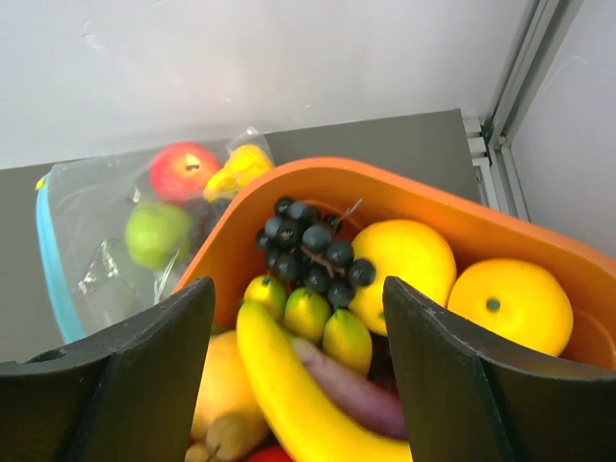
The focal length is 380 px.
If you crop this photo a little at a time from the bottom edge, which of the curved glossy yellow banana at (311,427) or the blue zip strip at (69,324) gets cut off first?
=> the curved glossy yellow banana
On the horizontal interval spanning the centers of the blue zip strip at (69,324) and the curved glossy yellow banana at (311,427), which end, left or right, is the blue zip strip at (69,324) at?
=> left
If this photo were converted to a disparity image with closer points shown lighter, which would be darker, the blue zip strip at (69,324) or the curved glossy yellow banana at (311,427)?
=> the blue zip strip
Suppose the curved glossy yellow banana at (311,427) was accidentally set down in the blue zip strip at (69,324)'s spot. To return it, should it go left or right in this view?
=> right
If the two were slid sideways, each keeping its distance from the camera, until they overlapped in the picture, which of the curved glossy yellow banana at (311,427) or the blue zip strip at (69,324) would be partly hidden?
=> the blue zip strip
Moving the rounded orange plastic tub at (479,233) the least distance sideways to touch a side border, which border, right or left, would it touch?
=> right
